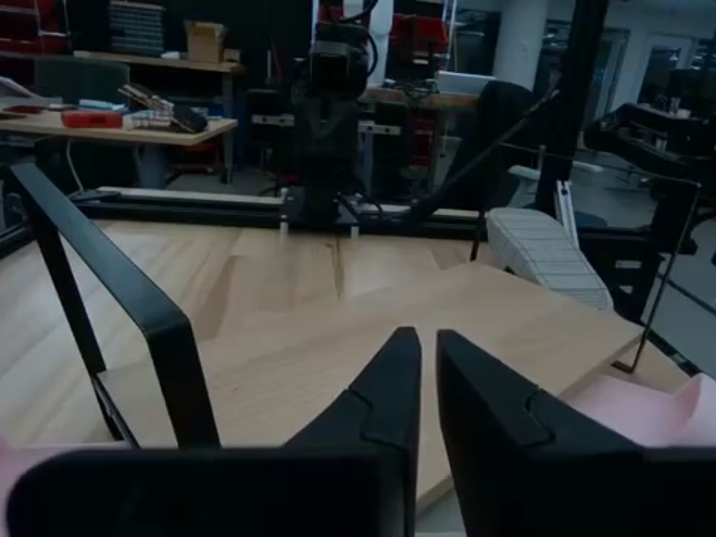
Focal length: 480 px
ok so the point at (158, 114) and the point at (396, 366), which one is further away from the camera in this shot the point at (158, 114)
ok so the point at (140, 260) and the point at (157, 419), which one is further away from the camera in this shot the point at (140, 260)
ok so the point at (416, 69) and the point at (38, 30), which one is further away from the camera in this shot the point at (38, 30)
How far is the point at (215, 27) from me, looking through this camera, in m? approximately 4.36 meters
